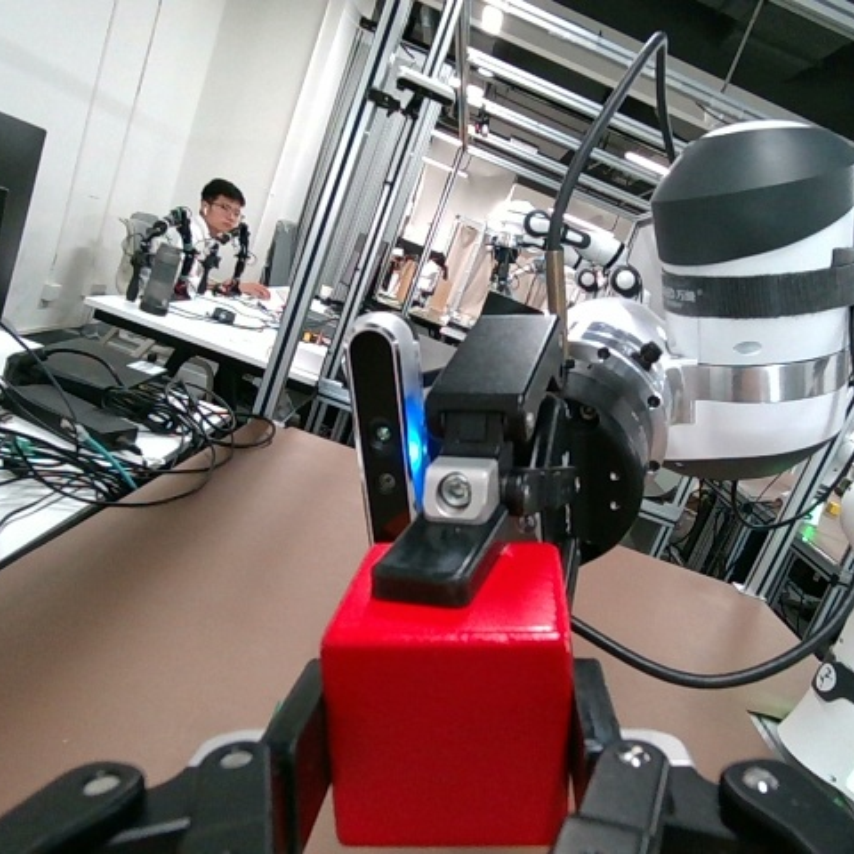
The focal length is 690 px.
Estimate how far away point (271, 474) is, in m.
1.245
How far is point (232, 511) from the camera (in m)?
1.039
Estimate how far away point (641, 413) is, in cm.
30.3
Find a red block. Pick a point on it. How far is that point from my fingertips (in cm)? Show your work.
Where the fingertips would meet: pixel (451, 695), depth: about 16.4 cm
Red block: pixel (447, 698), depth: about 13.0 cm
Ahead = object depth - fingertip depth = 13.0 - 16.4 = -3.4 cm
Right of the fingertips: about 0.1 cm
Down from the fingertips: about -1.3 cm
Straight-line distance = sqrt(ahead^2 + right^2 + down^2) = sqrt((-3.4)^2 + 0.1^2 + (-1.3)^2) = 3.6 cm
